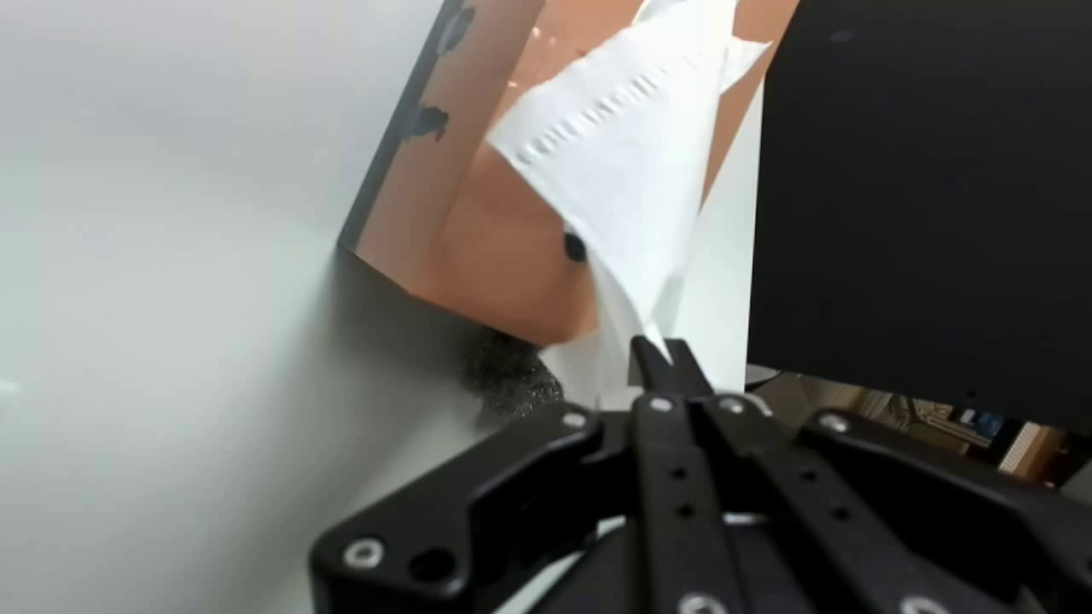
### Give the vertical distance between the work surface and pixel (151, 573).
It's 0mm up.

